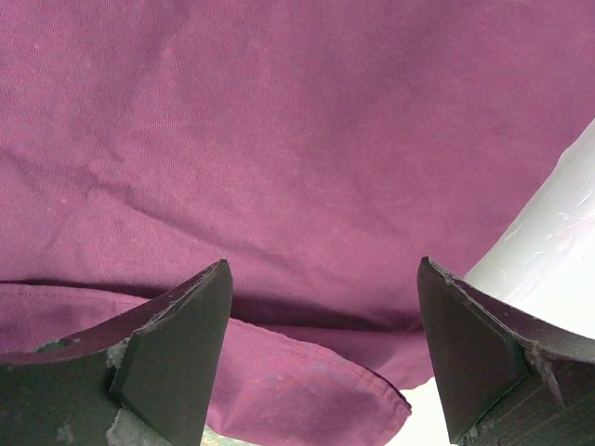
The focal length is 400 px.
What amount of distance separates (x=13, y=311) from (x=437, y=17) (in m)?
0.247

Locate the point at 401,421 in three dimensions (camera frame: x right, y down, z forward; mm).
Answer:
(61, 116, 230)

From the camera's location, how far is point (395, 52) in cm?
18.9

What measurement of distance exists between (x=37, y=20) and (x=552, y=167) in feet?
0.902

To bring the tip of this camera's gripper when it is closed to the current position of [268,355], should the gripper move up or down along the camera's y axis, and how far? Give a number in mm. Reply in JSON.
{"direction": "down", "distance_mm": 62}

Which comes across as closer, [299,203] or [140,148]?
[140,148]

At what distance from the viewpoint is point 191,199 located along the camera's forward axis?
205 mm

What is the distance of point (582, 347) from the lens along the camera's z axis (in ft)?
0.218

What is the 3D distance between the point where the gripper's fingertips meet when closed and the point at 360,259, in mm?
103

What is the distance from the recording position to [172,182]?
0.199 metres

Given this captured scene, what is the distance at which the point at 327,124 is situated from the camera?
0.200 metres

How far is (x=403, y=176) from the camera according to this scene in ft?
0.737

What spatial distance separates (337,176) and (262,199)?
1.66 inches

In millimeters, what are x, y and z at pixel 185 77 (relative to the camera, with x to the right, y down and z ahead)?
(-48, -63, 177)

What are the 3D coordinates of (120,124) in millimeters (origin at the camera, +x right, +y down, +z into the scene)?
(-77, -43, 181)

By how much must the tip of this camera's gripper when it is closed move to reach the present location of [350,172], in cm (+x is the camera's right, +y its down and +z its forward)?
(1.9, -4.5, 6.7)

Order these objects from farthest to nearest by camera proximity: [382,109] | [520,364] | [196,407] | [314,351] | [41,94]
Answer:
1. [314,351]
2. [382,109]
3. [41,94]
4. [196,407]
5. [520,364]

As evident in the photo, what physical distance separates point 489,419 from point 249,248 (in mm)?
163

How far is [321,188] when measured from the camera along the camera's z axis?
0.217 metres

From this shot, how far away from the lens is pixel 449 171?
229mm

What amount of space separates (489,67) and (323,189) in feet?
0.353

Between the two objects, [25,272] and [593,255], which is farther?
[593,255]

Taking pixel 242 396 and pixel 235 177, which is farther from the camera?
pixel 242 396

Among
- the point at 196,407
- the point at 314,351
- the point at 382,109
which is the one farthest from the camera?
the point at 314,351

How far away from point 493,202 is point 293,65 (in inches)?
6.05

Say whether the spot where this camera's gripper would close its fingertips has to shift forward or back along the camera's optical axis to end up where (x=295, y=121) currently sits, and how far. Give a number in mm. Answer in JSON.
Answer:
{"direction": "forward", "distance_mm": 47}

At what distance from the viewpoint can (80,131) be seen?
180mm
